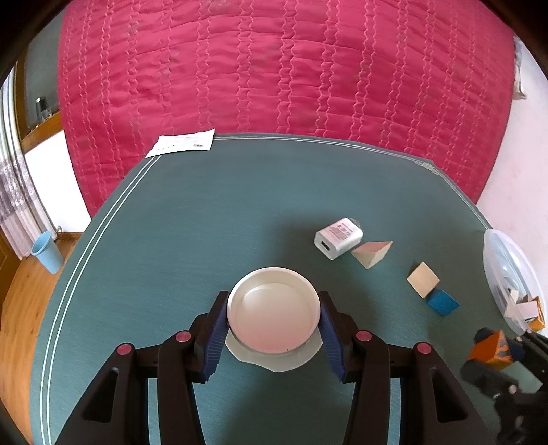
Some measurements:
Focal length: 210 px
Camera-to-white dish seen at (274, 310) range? 0.107 metres
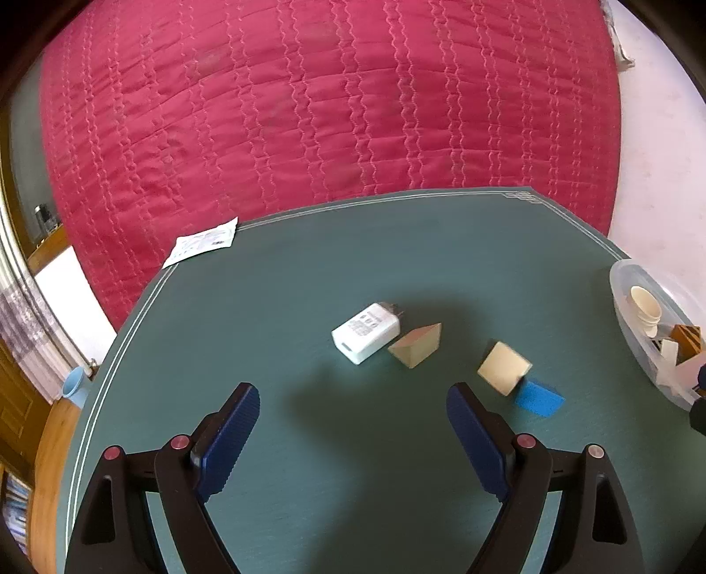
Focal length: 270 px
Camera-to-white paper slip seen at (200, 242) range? 0.430 metres
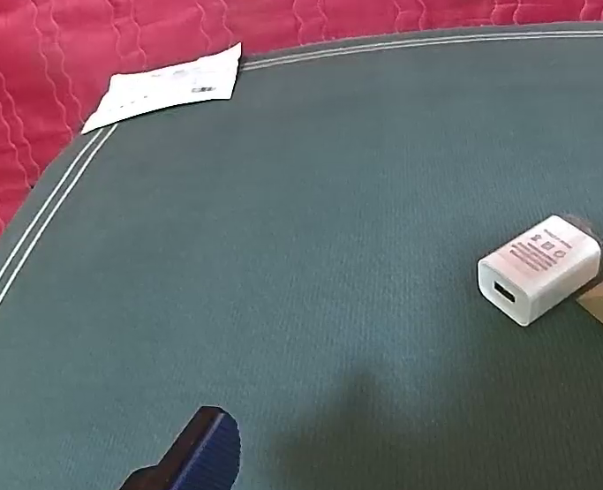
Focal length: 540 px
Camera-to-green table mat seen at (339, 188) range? 0.301 metres
